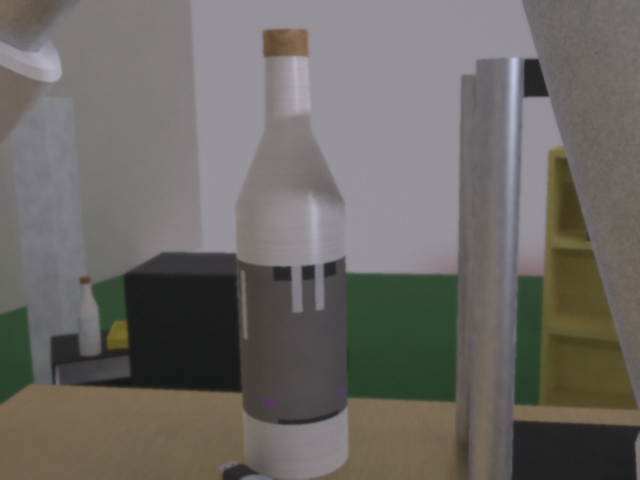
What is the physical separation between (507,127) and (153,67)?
5296 millimetres

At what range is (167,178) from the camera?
554.4cm

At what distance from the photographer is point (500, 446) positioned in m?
0.344

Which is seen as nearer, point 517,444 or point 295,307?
point 295,307

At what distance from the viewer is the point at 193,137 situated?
5816 mm

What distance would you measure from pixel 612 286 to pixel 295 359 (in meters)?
0.352

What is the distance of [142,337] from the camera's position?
162.3 centimetres

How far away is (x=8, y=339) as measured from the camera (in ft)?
12.288

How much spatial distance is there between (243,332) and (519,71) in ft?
0.898

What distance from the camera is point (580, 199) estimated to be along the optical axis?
0.158 m

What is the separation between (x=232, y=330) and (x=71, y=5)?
1357mm

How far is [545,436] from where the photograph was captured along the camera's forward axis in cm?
52.8

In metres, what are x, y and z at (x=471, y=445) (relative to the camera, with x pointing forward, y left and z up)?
(0.351, -0.072, -0.098)

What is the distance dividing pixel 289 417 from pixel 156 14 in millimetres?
5246

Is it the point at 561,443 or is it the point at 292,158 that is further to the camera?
the point at 561,443

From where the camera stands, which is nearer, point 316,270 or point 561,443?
point 316,270

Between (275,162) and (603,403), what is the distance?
77.51 inches

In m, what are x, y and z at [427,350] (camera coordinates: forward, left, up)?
(3.458, -0.503, -0.517)

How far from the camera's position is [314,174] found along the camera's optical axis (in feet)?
1.588

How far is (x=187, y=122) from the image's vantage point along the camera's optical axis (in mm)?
5732

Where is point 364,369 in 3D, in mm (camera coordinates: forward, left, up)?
(3228, -194, -566)
